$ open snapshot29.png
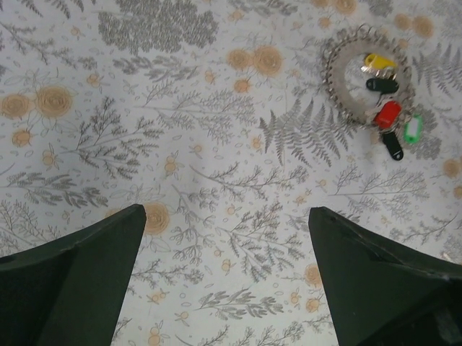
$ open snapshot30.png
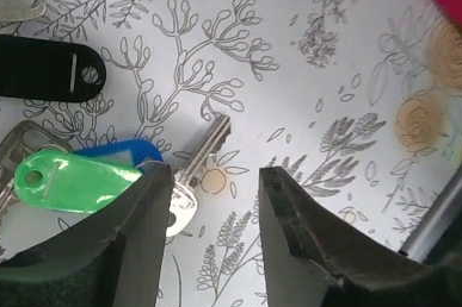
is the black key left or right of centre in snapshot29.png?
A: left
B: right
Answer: B
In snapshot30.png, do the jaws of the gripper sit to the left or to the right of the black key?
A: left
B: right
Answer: B
